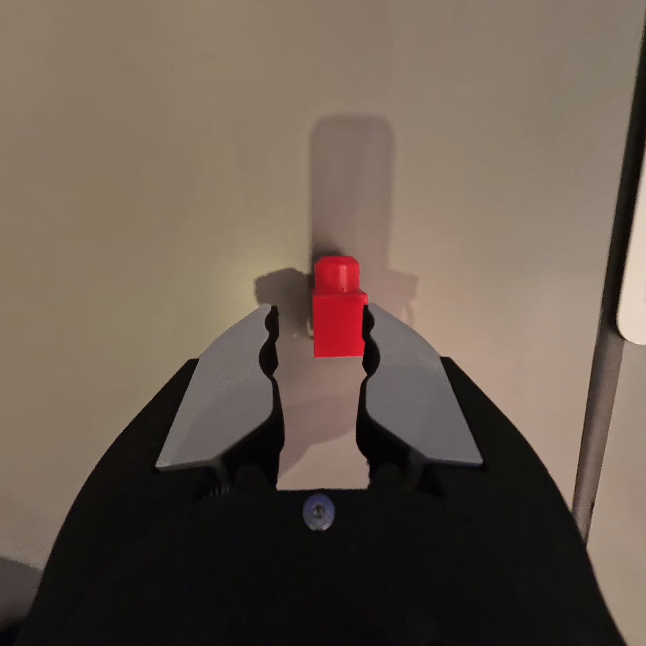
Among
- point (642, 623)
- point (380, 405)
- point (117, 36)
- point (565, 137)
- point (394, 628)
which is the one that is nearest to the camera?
point (394, 628)

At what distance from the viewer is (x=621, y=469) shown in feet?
0.801

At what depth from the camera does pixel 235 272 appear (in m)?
0.174

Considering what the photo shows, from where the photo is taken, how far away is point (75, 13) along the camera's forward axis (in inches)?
5.26

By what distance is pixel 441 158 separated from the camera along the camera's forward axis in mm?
164

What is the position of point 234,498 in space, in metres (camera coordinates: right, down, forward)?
(-0.017, 0.034, 0.052)

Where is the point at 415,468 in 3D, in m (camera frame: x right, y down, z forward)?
(0.022, 0.034, 0.064)

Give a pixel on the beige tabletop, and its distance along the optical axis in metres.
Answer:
(140, 175), 0.155 metres

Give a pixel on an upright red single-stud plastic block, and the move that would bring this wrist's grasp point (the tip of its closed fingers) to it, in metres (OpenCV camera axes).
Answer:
(337, 321), offset (0.010, 0.006, 0.009)

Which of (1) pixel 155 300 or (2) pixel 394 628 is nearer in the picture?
(2) pixel 394 628

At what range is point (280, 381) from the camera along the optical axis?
19.8 cm

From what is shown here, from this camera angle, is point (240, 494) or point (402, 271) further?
point (402, 271)

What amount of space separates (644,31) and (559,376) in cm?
21.5

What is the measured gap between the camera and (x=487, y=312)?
7.63 inches

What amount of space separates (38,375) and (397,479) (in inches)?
9.54

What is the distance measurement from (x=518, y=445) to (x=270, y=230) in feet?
0.515

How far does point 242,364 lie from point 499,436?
76 millimetres

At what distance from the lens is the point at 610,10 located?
148 millimetres

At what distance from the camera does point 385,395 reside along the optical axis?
79 mm
